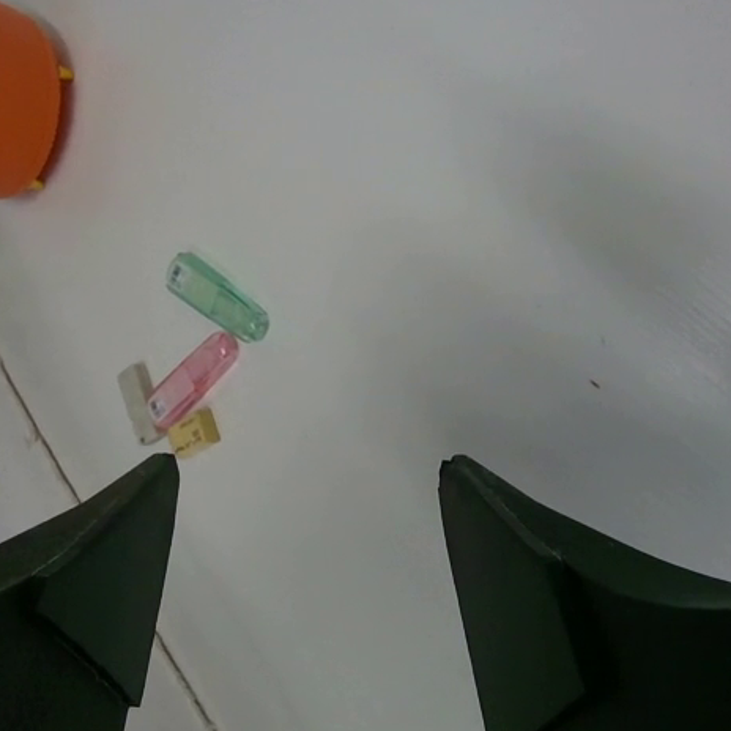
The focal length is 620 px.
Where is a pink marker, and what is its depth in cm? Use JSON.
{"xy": [192, 382], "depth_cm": 38.9}
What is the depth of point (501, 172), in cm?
28.1
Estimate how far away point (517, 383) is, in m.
0.28
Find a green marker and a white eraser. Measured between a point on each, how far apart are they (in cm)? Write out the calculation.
Green marker: pixel (221, 296), depth: about 37.2 cm
White eraser: pixel (137, 402), depth: about 42.3 cm
Difference in the image plane: about 9.2 cm
Depth difference = 42.3 - 37.2 = 5.1 cm
Distance = sqrt(difference in the image plane^2 + depth difference^2) = sqrt(9.2^2 + 5.1^2) = 10.5 cm
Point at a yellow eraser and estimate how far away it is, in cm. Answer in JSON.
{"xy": [194, 429], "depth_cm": 38.8}
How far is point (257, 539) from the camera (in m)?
0.37
